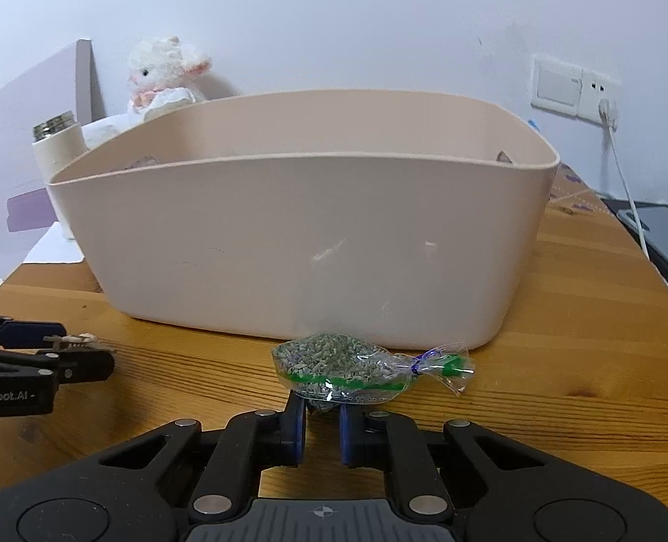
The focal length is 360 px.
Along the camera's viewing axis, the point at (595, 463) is 13.4 cm out.
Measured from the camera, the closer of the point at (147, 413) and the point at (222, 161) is the point at (222, 161).
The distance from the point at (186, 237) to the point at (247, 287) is 4.0 cm.
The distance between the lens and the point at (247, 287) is 18.3 cm.
